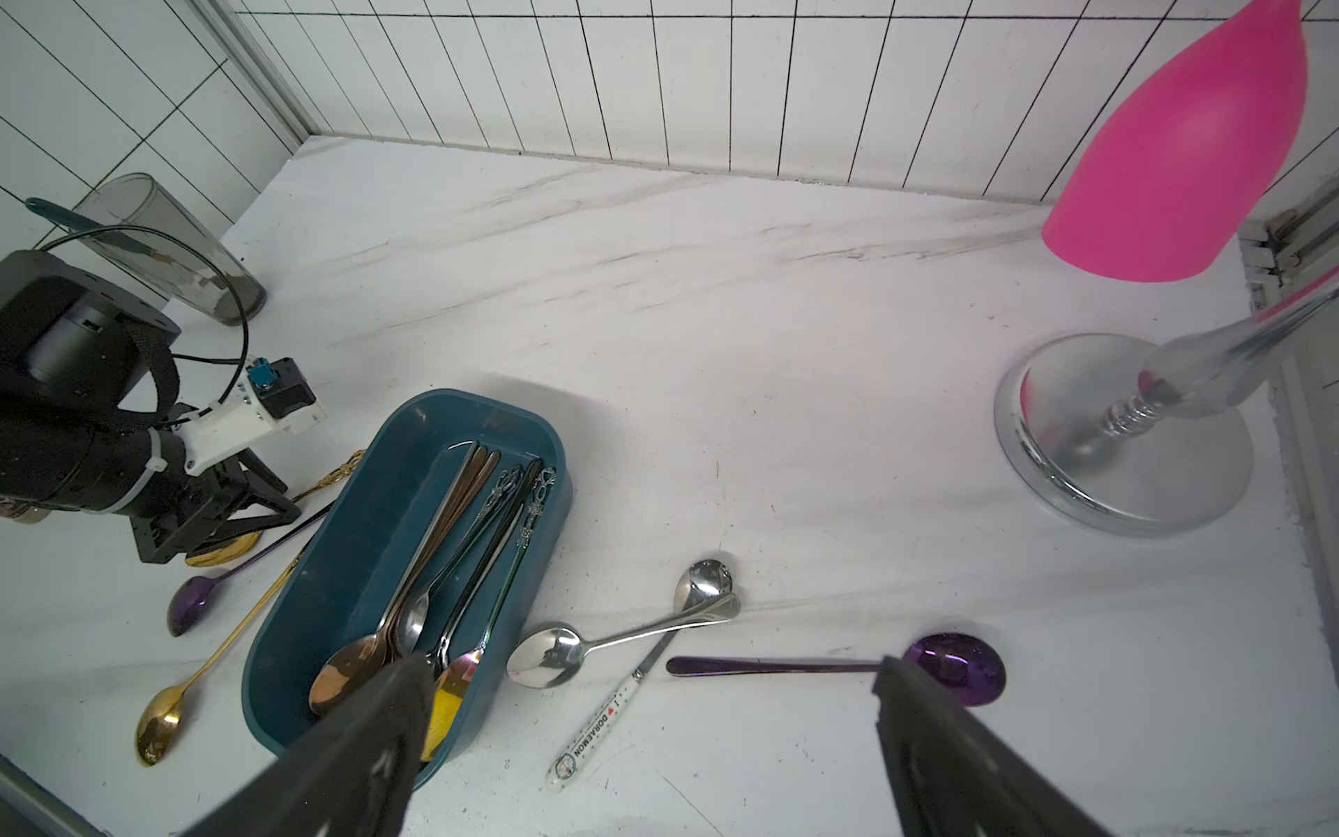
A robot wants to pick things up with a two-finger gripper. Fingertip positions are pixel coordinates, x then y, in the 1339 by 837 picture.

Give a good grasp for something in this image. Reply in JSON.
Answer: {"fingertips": [[593, 691], [628, 734]]}

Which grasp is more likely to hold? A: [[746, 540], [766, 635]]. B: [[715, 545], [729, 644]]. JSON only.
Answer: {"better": "B", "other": "misses"}

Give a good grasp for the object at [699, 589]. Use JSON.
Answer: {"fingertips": [[702, 548], [718, 644]]}

